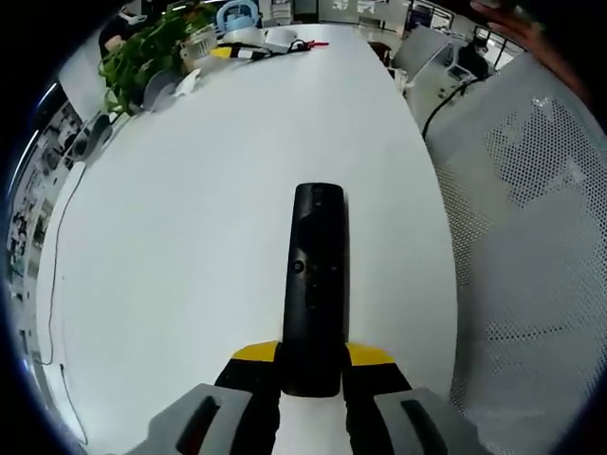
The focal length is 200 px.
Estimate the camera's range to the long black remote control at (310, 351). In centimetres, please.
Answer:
10.0
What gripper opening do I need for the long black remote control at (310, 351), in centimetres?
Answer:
3.5
